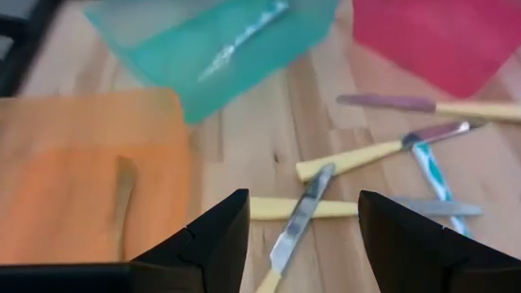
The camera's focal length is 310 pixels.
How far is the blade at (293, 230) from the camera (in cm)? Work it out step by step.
True span: about 10.6 cm
Edge pixels: (273, 269), (328, 164)
Span in the image = sqrt((328 - 273)^2 + (269 - 164)^2) = 119 px
Distance = focal length * true span / span in the image = 310 * 10.6 / 119 = 27.6 cm
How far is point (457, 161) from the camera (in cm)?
29.9
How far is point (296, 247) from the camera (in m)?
0.256
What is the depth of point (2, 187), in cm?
28.8
